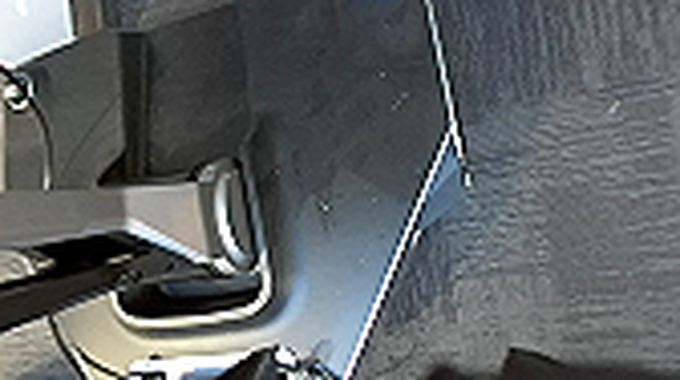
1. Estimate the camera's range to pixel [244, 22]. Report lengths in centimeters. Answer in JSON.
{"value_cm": 45.2}
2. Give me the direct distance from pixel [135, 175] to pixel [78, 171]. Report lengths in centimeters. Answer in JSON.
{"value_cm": 8.8}
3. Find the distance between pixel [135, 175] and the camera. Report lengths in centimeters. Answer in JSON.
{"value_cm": 48.2}
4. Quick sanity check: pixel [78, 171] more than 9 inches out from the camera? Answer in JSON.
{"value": true}
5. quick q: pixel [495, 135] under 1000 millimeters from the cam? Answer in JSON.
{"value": true}
